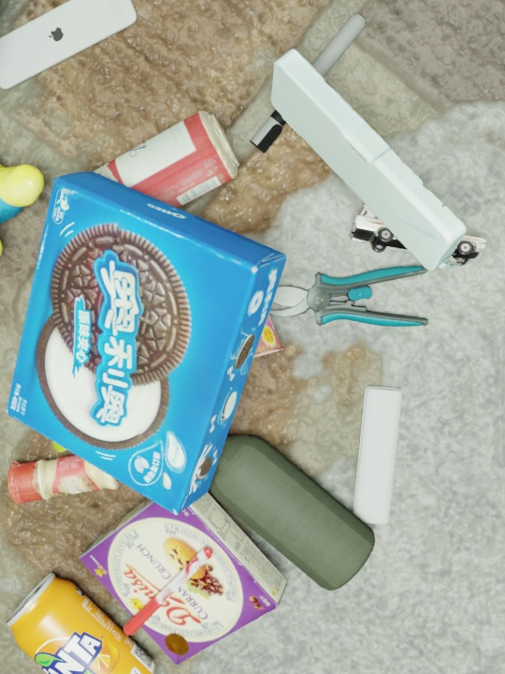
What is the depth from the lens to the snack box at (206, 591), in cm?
81.5
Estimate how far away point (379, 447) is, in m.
0.795
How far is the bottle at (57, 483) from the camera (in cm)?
84.6
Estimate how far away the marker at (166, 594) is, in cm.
79.5
